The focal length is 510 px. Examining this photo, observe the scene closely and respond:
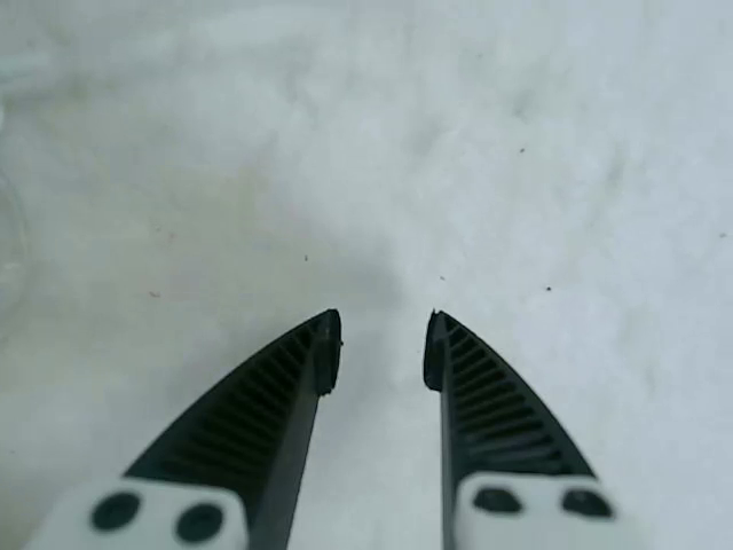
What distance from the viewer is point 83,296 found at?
0.529 ft

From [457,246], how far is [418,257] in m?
0.01

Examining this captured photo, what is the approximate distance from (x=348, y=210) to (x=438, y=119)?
0.04m

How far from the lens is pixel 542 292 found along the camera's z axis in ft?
0.62

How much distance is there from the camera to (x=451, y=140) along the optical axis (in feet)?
0.58

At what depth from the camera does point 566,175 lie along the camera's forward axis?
0.19 m

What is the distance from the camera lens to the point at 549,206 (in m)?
0.19

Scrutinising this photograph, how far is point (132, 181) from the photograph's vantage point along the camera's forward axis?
161mm

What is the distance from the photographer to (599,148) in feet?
0.62

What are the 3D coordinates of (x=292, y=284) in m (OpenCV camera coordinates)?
(-0.028, 0.003, 0.171)

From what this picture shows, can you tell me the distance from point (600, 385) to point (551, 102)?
0.11 m

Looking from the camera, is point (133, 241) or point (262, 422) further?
point (133, 241)

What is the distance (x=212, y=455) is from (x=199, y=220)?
0.10m

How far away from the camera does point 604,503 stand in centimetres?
7.9

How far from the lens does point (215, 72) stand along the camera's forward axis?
0.16 m

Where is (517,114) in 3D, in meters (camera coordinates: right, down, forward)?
(0.050, -0.057, 0.183)

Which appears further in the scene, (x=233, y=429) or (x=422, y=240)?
(x=422, y=240)

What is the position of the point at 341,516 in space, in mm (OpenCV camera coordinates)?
(-12, 86, 185)

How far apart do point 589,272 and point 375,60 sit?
0.11 meters
